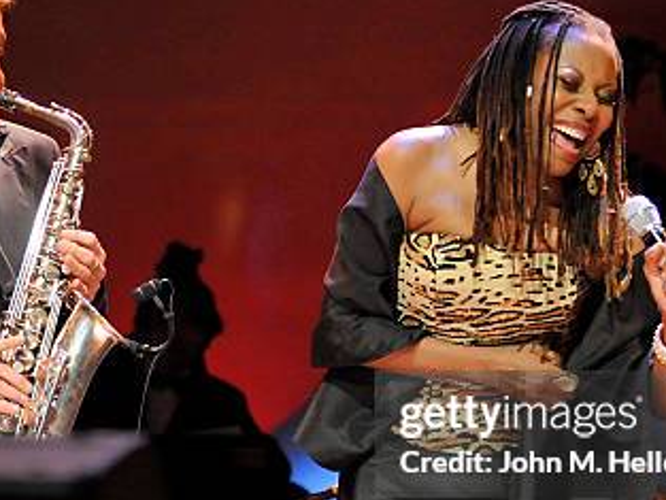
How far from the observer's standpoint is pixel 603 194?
653cm

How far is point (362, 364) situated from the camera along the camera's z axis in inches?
255

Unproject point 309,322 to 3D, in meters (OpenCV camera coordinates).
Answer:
(-0.09, 0.27, 14.89)

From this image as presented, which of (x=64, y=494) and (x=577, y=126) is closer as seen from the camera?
(x=64, y=494)

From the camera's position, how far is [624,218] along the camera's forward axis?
6479mm

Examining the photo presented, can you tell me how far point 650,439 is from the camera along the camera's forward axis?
6587 millimetres

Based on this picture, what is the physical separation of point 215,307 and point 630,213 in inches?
319

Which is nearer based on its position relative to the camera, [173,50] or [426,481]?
[426,481]

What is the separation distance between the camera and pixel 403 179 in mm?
6457

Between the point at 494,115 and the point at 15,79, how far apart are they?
8320 millimetres

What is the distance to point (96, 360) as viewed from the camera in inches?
274

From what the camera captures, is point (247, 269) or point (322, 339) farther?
point (247, 269)

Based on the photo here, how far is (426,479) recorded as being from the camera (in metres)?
6.38

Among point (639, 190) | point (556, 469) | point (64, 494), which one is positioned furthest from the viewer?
point (639, 190)

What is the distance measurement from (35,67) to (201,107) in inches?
25.0

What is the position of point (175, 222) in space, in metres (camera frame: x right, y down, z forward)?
(-0.58, -0.10, 14.73)

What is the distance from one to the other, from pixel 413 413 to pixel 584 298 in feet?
1.09

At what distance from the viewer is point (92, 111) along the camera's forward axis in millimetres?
14686

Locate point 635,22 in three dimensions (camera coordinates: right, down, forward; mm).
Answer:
(1111, -837, 14835)

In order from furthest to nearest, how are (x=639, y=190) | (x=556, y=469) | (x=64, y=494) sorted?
(x=639, y=190), (x=556, y=469), (x=64, y=494)

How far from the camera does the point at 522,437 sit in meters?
6.38

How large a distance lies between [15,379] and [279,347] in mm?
8851

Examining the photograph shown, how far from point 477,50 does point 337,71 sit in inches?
20.9
